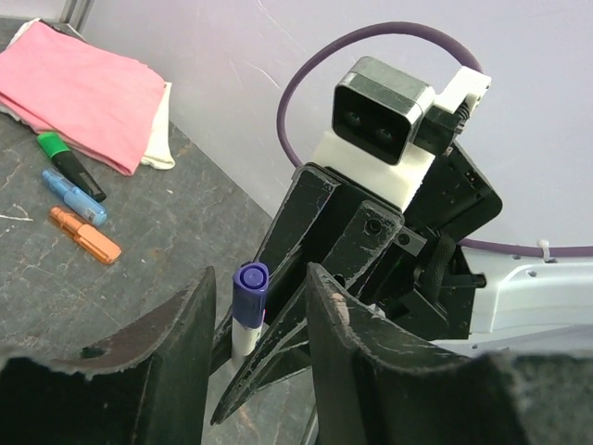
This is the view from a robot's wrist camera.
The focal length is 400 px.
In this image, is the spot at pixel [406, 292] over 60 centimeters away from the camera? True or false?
false
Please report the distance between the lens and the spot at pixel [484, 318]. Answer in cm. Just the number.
31.3
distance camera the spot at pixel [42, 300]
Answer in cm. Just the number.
34.5
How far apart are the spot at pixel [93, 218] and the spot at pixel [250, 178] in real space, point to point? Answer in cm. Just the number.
34.3
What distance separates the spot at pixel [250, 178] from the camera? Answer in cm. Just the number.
72.7
